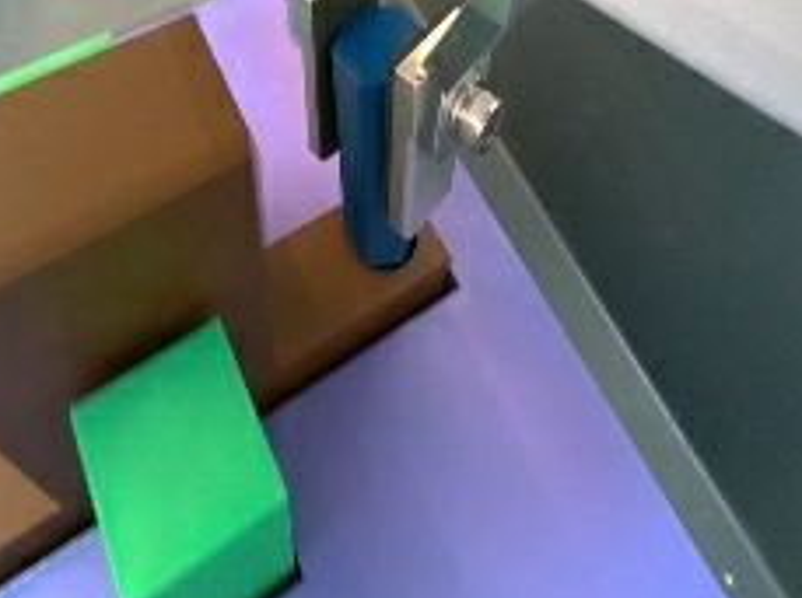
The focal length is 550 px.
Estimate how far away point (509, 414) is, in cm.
16.1
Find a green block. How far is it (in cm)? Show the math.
Location: (190, 501)
Endpoints: (99, 525), (272, 460)
Size in the image = √((272 − 99)² + (525 − 460)²) = 185 px
Actual size ≈ 3.1 cm
Distance = focal length × actual size / size in the image = 550 × 3.1 / 185 = 9.2 cm
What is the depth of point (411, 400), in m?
0.161
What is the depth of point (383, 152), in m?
0.137
